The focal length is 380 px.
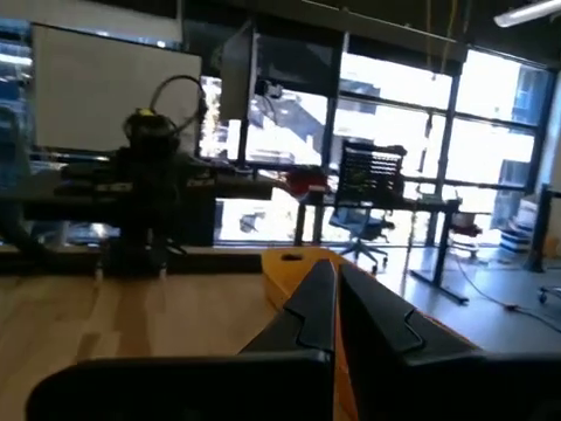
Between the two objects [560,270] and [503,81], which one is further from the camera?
[503,81]

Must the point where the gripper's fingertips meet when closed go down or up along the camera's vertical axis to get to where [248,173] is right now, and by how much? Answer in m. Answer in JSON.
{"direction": "up", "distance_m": 0.139}

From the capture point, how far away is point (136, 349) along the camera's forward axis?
1.597 feet

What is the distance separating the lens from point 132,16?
3319 millimetres

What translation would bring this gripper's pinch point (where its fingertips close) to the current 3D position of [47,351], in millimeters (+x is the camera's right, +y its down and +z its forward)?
(-294, 149, 359)

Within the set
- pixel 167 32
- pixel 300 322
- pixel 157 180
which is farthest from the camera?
pixel 167 32

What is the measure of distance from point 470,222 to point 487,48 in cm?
203.1

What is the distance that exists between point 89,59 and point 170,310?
320.9 cm

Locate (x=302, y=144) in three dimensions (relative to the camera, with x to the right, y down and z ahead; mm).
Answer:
(228, -672, 3856)

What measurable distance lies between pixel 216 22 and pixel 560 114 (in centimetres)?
425.9

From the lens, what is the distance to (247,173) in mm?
1257

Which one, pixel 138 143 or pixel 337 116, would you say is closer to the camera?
pixel 138 143

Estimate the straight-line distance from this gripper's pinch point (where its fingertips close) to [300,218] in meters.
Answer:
2.71

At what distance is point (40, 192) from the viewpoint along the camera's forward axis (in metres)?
1.06

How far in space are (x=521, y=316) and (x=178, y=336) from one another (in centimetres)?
311.1

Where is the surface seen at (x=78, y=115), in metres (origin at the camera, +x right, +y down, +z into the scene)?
(-1.635, -0.776, 3.194)

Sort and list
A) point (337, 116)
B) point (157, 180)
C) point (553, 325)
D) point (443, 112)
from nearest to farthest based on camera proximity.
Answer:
point (157, 180)
point (553, 325)
point (337, 116)
point (443, 112)

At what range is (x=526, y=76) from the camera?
14.805ft

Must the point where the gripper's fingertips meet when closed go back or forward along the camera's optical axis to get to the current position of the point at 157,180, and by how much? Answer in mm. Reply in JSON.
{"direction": "forward", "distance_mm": 460}

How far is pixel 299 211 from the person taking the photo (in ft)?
9.13

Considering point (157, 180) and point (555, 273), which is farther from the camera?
point (555, 273)

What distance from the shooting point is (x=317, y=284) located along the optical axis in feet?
0.28

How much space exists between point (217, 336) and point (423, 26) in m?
4.34

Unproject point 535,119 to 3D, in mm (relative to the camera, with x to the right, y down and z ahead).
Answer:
(3312, -1176, 4642)

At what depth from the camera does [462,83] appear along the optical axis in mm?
4300

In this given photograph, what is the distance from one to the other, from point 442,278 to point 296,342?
150.99 inches

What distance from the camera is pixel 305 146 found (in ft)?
12.68
